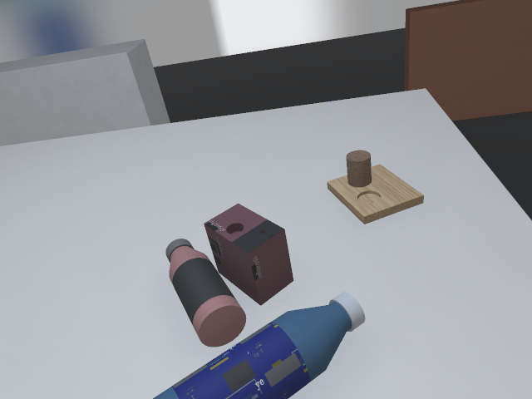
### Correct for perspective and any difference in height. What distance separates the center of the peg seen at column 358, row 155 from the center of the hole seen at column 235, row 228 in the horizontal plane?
0.207 metres.

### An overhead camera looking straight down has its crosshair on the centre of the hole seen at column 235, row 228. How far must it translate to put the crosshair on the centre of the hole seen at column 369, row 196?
0.185 metres.

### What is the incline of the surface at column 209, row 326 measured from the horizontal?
90 degrees.

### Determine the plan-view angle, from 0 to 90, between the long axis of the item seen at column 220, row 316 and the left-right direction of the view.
62 degrees.

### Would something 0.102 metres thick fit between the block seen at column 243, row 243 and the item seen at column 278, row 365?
No.

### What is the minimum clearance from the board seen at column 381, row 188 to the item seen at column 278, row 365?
0.144 metres.

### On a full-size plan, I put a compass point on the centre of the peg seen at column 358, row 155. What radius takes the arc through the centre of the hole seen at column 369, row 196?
0.040 metres.

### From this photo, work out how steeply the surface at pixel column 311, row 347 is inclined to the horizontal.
48 degrees.

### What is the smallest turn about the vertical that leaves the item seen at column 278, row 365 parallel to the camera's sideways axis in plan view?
34 degrees.

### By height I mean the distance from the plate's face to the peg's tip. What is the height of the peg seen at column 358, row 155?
0.038 metres.

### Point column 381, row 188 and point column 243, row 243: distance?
0.225 metres.

